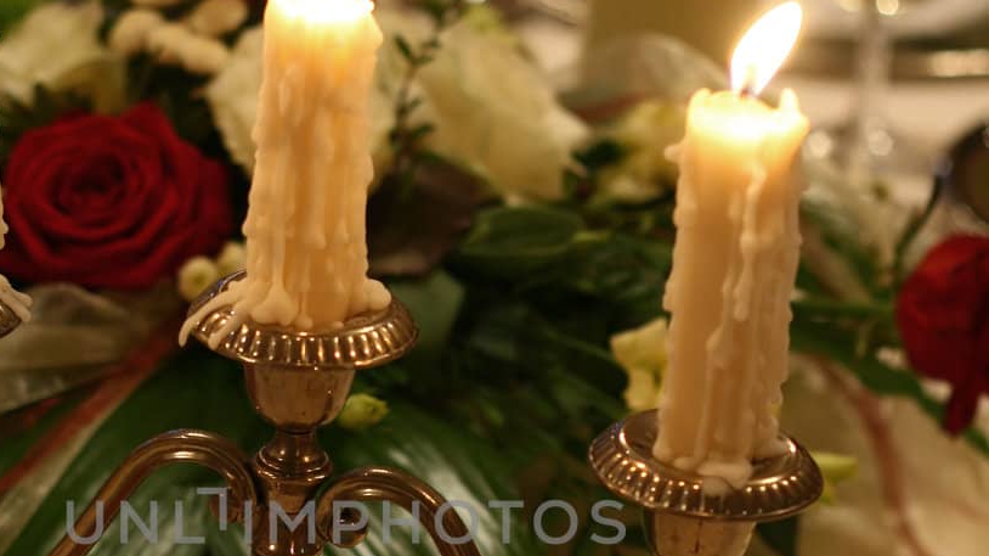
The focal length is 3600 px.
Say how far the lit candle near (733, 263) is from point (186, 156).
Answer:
It comes to 0.288m.
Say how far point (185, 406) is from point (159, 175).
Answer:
It comes to 0.073m.
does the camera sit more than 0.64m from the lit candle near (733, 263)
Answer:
Yes.
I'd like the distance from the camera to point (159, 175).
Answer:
Depth: 1.120m.
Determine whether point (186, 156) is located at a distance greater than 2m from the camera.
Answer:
No.
